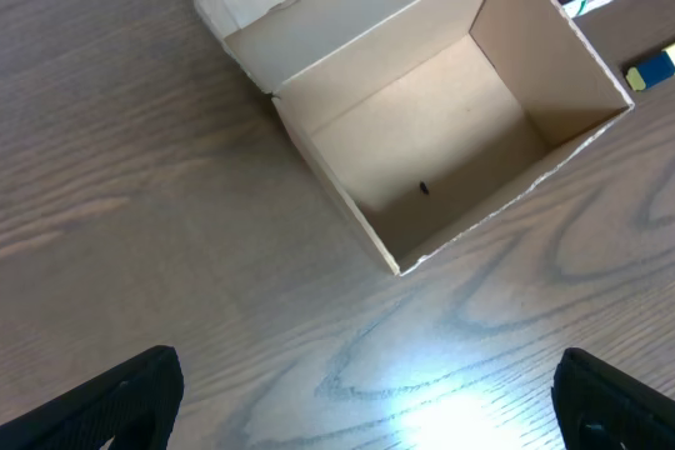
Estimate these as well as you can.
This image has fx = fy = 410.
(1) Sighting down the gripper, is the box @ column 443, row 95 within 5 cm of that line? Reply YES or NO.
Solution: NO
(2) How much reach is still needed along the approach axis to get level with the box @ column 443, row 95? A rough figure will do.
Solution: Something like 12 in.
